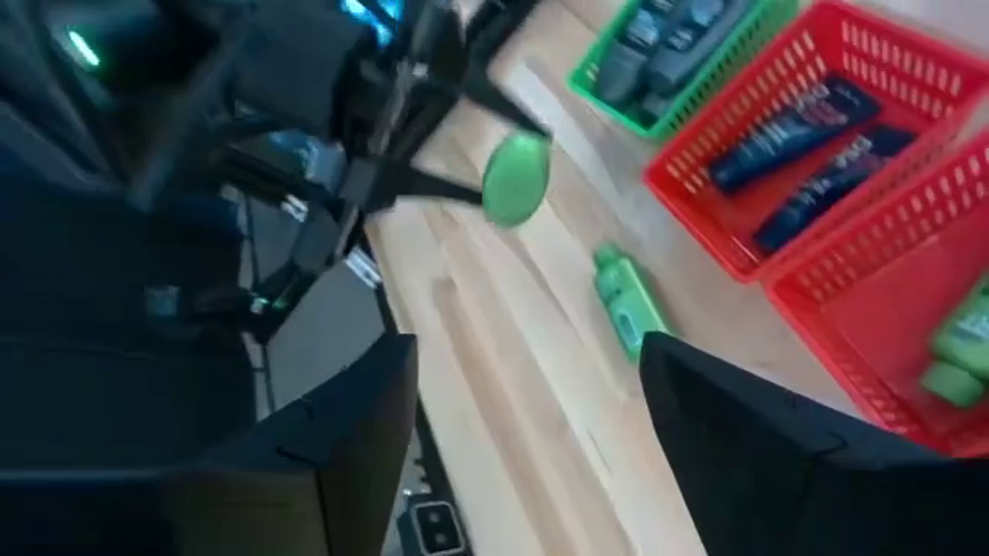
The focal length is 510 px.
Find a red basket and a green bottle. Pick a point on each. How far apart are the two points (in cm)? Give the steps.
Red basket: pixel (921, 76), depth ≈ 27.6 cm
Green bottle: pixel (623, 292), depth ≈ 37.4 cm
Difference in the image plane ≈ 18.6 cm
Depth difference = 37.4 − 27.6 = 9.8 cm
Distance = √(difference in the image plane² + depth difference²) = √(18.6² + 9.8²) = 21.0 cm
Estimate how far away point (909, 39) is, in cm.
26.5
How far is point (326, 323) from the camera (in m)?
0.69
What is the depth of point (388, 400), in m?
0.08
